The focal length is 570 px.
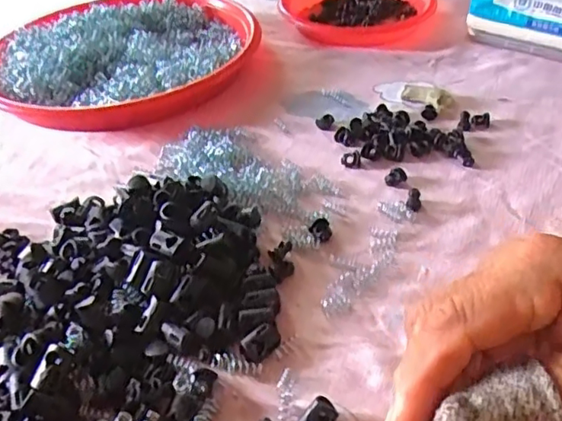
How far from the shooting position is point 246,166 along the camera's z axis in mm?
411

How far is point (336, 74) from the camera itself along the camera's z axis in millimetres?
530

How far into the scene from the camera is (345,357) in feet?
0.953

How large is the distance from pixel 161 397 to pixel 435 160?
24.9 cm

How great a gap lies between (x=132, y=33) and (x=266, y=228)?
0.952 ft

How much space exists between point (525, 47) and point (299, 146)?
273mm

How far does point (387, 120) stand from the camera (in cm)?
44.0

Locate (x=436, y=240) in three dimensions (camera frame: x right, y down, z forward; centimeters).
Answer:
(9.6, 1.9, 35.0)

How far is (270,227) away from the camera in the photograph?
36.7cm

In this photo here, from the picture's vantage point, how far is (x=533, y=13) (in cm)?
52.9

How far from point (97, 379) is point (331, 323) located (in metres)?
0.119

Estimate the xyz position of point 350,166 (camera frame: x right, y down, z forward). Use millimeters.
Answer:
(51, -32, 414)

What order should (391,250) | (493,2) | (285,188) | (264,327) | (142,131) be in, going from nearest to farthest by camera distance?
(264,327)
(391,250)
(285,188)
(142,131)
(493,2)

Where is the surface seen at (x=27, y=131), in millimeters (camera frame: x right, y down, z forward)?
(-207, -65, 482)

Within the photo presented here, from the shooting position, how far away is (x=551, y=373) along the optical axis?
189mm

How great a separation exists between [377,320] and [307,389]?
5.5 cm

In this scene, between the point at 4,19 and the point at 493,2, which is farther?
the point at 4,19

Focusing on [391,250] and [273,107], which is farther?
[273,107]

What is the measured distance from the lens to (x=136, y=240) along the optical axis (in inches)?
13.20

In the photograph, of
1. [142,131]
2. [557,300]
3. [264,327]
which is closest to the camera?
[557,300]

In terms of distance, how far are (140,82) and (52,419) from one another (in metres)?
0.303

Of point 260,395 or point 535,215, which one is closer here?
point 260,395

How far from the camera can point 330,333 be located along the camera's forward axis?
304 millimetres
